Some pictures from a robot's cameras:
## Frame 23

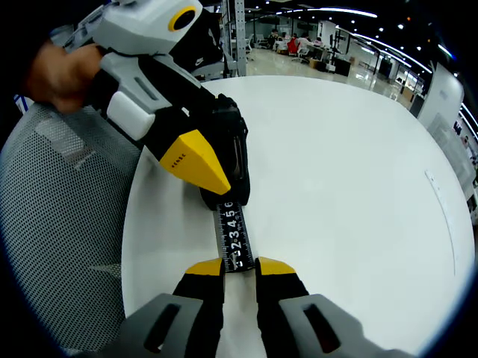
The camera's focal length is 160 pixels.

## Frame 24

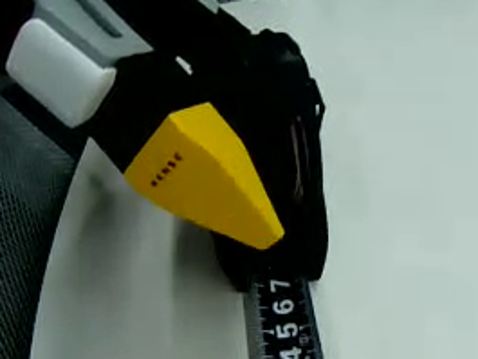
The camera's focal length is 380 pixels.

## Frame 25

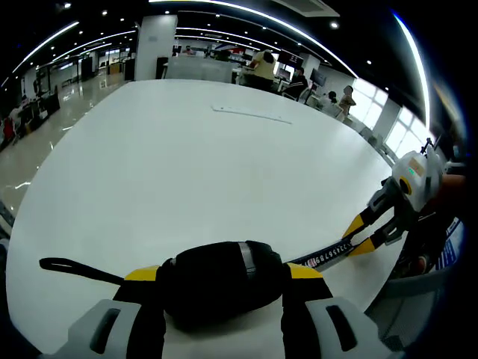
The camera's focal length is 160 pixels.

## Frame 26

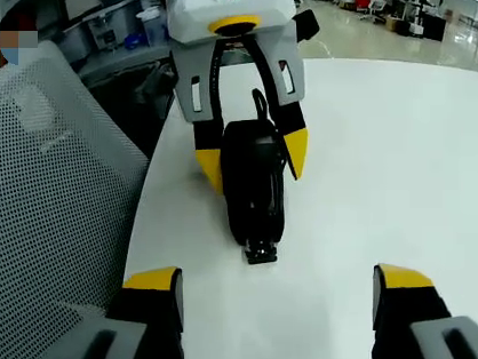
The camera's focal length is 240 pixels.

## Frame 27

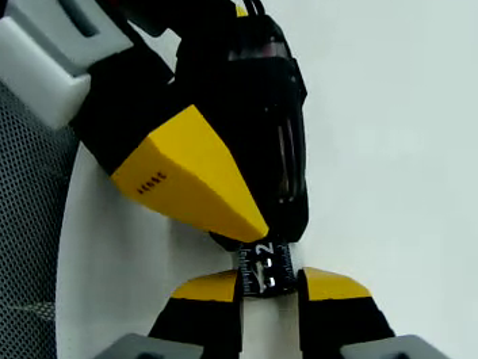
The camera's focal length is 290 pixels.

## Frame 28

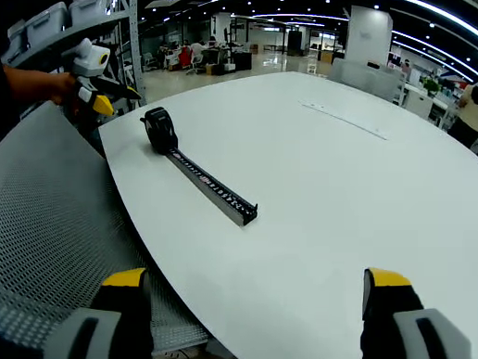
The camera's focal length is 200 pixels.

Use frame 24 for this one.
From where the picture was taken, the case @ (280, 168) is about 12.8 cm away.
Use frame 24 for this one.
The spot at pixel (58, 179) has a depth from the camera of 25.5 cm.
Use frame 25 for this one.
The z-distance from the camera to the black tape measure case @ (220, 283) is 7.6 cm.
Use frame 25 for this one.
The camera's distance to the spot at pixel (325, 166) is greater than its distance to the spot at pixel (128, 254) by 20.2 cm.
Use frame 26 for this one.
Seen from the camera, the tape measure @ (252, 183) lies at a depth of 17.0 cm.
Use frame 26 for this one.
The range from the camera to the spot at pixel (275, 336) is 15.0 cm.
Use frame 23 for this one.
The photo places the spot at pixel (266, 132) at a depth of 22.3 cm.
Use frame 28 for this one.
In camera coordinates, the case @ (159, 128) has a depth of 35.8 cm.
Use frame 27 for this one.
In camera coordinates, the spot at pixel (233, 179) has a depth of 8.3 cm.
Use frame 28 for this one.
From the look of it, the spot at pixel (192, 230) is 24.5 cm from the camera.
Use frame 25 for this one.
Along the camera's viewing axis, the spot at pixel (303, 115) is 62.3 cm out.
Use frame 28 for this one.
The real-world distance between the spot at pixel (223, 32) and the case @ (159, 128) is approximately 669.6 cm.
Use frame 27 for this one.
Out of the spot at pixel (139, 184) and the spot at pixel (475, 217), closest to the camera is the spot at pixel (139, 184).
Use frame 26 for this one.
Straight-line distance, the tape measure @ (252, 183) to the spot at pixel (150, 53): 97.4 cm.
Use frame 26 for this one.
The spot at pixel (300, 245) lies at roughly 19.8 cm from the camera.
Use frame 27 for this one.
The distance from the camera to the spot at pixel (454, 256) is 11.5 cm.
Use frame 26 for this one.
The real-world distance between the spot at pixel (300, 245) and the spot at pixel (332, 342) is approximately 8.9 cm.
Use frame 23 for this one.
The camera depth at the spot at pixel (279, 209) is 15.1 cm.
